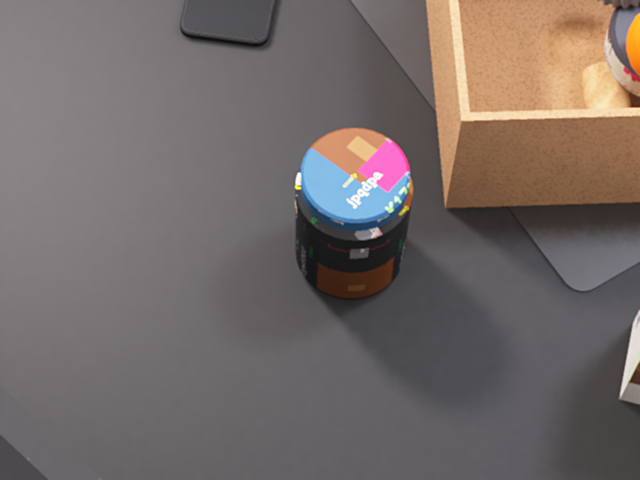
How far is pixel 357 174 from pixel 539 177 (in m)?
0.157

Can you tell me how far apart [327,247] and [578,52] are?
294 millimetres

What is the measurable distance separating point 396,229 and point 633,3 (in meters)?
0.259

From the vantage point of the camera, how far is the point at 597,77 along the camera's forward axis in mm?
1123

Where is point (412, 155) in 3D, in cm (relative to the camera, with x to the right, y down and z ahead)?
(6.9, -6.3, 113.1)

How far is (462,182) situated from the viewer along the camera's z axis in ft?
3.531

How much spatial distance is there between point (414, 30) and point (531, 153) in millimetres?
186

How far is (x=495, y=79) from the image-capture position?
1157 millimetres

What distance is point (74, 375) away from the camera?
3.432 feet

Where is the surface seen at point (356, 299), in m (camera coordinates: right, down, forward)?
(0.026, 0.042, 1.069)

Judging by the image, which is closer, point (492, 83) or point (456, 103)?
point (456, 103)

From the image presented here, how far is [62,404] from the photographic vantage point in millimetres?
1036

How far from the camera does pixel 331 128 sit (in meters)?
1.141

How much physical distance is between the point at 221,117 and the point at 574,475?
37.1 cm

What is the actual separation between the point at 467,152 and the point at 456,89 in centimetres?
4.6

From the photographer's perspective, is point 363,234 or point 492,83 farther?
point 492,83

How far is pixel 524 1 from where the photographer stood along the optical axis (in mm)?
1191

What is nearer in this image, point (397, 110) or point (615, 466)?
point (615, 466)

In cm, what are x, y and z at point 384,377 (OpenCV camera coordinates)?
(4.4, 9.5, 104.9)

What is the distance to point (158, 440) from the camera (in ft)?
3.364

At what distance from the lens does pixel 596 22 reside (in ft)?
3.882
